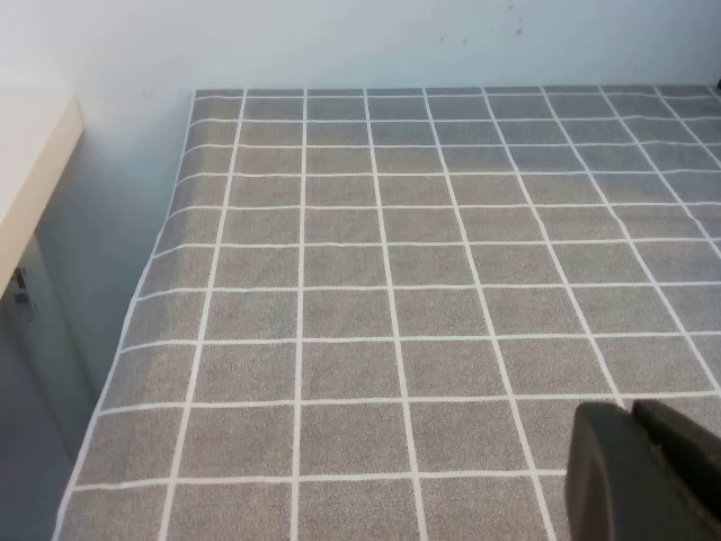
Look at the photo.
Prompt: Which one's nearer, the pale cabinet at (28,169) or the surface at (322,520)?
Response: The surface at (322,520).

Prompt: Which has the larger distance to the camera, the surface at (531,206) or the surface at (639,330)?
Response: The surface at (531,206).

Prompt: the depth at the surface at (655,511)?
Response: 7.7 cm.

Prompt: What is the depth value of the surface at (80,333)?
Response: 75.9 cm.

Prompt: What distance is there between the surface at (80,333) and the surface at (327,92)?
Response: 39.6 cm.

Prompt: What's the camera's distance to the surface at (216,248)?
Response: 41.1 cm.

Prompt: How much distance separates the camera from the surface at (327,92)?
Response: 58.6 cm.

